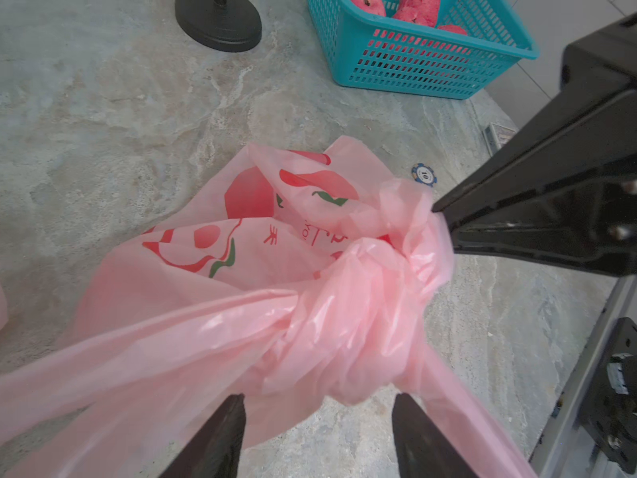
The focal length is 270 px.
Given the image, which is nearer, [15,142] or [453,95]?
[15,142]

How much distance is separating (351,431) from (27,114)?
39.3cm

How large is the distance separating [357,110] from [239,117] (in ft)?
0.555

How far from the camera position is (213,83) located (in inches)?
13.03

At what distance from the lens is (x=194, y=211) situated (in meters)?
0.256

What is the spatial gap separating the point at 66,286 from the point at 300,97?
31.5cm

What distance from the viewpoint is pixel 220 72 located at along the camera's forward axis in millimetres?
342

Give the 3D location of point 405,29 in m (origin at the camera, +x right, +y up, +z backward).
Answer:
(0.104, 0.234, -0.326)

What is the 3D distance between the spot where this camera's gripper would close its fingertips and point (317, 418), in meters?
0.151

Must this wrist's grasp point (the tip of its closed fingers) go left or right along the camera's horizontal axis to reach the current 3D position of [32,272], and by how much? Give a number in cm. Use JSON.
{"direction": "left", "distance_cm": 21.8}

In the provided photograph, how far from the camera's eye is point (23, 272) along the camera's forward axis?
20.3 cm

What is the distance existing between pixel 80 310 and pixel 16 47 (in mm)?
268

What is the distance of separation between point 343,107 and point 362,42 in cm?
7.4

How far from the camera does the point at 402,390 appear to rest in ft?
0.361

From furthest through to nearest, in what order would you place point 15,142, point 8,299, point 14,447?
point 15,142 > point 8,299 > point 14,447

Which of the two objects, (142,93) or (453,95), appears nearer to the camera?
(142,93)

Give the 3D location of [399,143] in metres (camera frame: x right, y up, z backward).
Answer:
(0.118, 0.128, -0.389)

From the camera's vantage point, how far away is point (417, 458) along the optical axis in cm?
6.8

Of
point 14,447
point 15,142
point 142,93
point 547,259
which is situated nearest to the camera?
point 547,259

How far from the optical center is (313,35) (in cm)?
43.1

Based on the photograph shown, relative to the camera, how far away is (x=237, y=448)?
0.083 m

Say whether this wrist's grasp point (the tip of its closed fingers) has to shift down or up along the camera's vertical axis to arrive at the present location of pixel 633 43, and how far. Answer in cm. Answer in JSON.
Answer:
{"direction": "up", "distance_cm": 11.7}

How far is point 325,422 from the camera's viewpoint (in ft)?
0.716

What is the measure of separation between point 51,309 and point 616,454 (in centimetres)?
55.9

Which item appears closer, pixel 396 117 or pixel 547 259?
pixel 547 259

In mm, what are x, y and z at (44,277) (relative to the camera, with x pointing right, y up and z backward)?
(-208, -27, -206)

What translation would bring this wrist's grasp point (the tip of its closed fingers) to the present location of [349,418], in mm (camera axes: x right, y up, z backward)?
(25, -91, -131)
